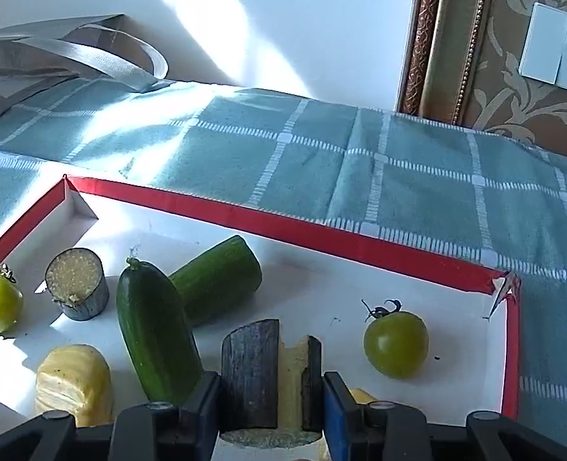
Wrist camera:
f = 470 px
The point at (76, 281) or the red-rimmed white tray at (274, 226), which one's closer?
point at (76, 281)
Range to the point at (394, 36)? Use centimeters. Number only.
57.3
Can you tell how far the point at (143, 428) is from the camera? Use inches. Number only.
3.2
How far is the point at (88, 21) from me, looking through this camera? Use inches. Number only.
23.2
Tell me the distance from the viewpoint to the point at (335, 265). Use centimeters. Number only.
29.4
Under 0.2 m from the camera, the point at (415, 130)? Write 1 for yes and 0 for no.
0
